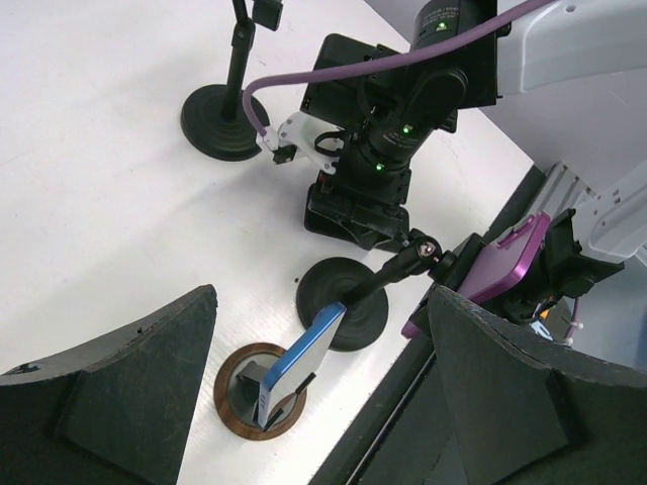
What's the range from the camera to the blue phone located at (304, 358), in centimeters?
23.5

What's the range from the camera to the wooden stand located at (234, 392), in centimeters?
38.2

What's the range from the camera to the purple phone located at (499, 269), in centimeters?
25.0

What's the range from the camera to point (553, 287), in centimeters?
27.5

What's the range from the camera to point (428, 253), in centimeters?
31.7

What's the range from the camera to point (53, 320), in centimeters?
36.1

